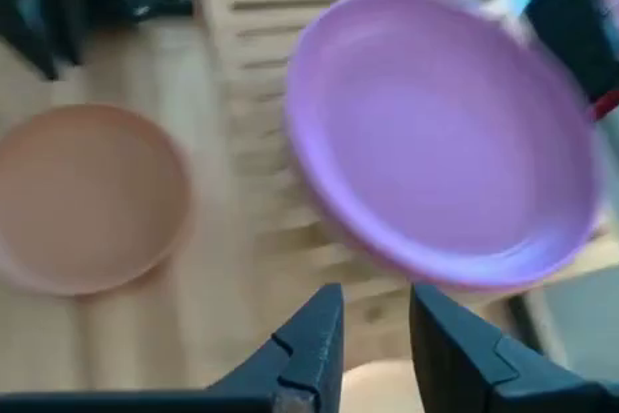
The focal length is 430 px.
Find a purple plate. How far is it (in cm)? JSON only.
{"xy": [441, 124], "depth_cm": 26.7}
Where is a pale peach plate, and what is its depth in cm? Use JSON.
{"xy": [83, 188], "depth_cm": 40.9}
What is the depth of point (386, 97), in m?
0.263
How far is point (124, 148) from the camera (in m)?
0.431
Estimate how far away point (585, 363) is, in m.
1.423
